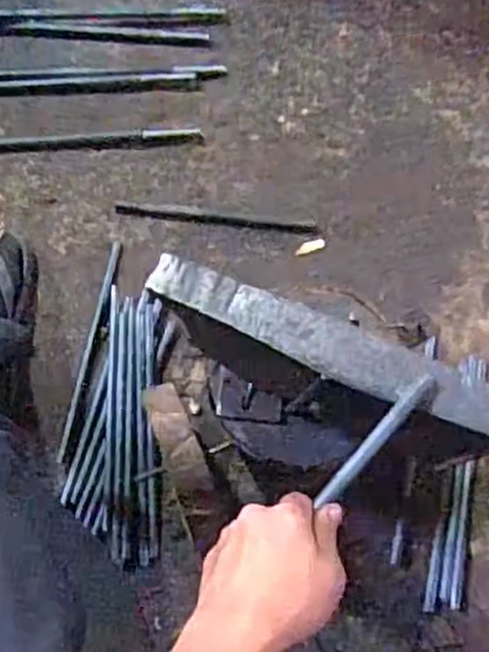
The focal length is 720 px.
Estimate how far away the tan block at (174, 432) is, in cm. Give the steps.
Edge pixels: (159, 385), (194, 492)
True size ≈ 11.3 cm
Size in the image = √((194 − 159)² + (492 − 385)²) = 113 px
Depth = focal length × true size / size in the image = 720 × 11.3 / 113 = 72.0 cm
